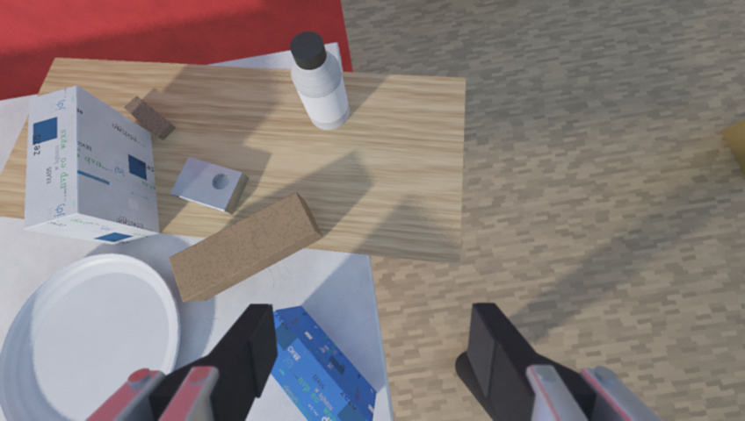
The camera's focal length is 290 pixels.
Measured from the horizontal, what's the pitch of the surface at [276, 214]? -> 0 deg
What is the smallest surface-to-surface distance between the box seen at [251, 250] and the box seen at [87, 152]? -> 2 inches
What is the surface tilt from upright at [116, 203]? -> 0 deg
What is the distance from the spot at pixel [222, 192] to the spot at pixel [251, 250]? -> 3 inches
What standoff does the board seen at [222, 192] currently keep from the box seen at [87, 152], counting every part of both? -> 1 inch
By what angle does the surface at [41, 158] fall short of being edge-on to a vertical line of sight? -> 90 deg
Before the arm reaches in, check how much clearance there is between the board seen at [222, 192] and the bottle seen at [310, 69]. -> 4 inches
